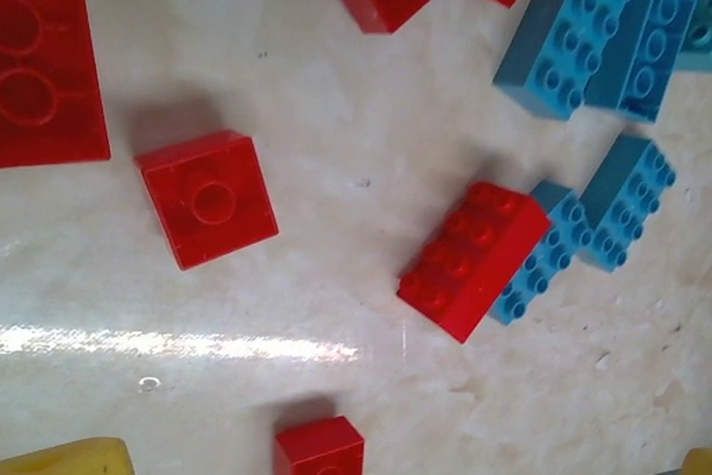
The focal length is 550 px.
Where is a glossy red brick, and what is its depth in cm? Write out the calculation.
Position in the image: (205, 183)
Edge pixels: (190, 140), (231, 251)
Apparent size = √((231 − 190)² + (251 − 140)²) = 118 px
Real size ≈ 3.4 cm
Distance = focal length × real size ÷ apparent size = 550 × 3.4 ÷ 118 = 15.8 cm
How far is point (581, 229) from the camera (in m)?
0.256
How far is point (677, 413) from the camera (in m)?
0.434
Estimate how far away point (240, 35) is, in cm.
16.9
